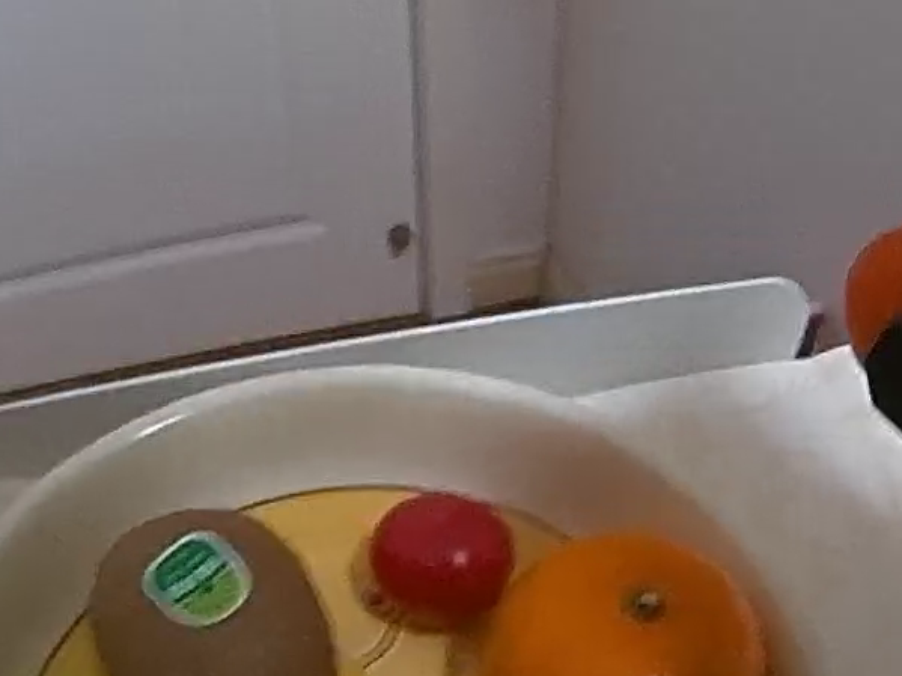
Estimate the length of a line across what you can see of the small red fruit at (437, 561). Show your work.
Actual size ≈ 3.0 cm
Endpoints: (411, 619), (467, 497)
Apparent size = √((467 − 411)² + (619 − 497)²) = 134 px
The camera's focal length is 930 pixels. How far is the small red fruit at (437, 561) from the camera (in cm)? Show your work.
Depth = focal length × actual size / apparent size = 930 × 3.0 / 134 = 20.8 cm
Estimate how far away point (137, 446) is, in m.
0.218
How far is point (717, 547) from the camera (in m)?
0.193
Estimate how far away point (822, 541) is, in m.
0.222
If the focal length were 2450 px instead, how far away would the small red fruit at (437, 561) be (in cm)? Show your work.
Depth = focal length × actual size / apparent size = 2450 × 3.0 / 134 = 54.9 cm
